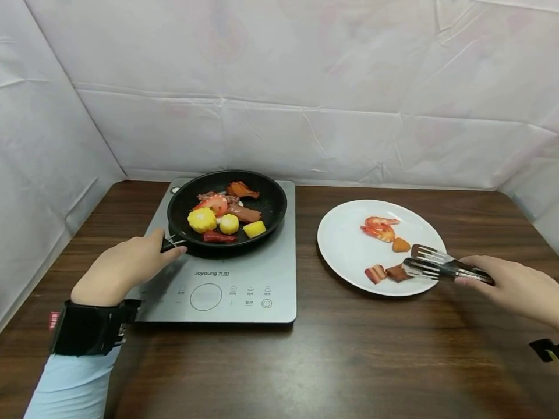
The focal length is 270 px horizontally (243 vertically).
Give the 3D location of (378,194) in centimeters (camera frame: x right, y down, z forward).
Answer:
(25.5, -4.2, 68.9)

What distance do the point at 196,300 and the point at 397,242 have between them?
0.387m

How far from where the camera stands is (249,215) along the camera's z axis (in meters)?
0.509

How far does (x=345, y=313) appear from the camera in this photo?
0.444 m

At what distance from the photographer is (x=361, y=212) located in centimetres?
57.0

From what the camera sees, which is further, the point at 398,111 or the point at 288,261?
the point at 398,111

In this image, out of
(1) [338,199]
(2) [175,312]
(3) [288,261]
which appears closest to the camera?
(2) [175,312]

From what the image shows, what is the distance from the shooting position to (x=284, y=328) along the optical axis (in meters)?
0.428

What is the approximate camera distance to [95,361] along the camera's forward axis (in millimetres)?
296

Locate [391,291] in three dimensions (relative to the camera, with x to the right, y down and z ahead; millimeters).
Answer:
(195, 157, 461)

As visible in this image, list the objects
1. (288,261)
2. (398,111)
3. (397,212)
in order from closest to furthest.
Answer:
1. (288,261)
2. (398,111)
3. (397,212)

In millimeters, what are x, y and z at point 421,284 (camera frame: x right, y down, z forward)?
(248, 146, 462)

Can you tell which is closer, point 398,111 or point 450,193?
point 398,111

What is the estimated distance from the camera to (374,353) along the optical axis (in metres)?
0.400

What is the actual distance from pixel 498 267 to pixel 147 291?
51.9cm

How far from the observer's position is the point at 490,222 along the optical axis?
562 mm

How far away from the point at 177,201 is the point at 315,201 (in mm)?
319

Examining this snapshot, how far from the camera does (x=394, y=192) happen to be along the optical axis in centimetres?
72.2

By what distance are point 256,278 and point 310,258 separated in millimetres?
135

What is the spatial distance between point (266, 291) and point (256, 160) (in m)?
0.326

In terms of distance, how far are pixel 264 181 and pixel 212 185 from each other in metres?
0.107

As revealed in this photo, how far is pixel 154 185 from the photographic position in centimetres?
68.4

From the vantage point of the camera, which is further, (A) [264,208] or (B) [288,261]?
(A) [264,208]
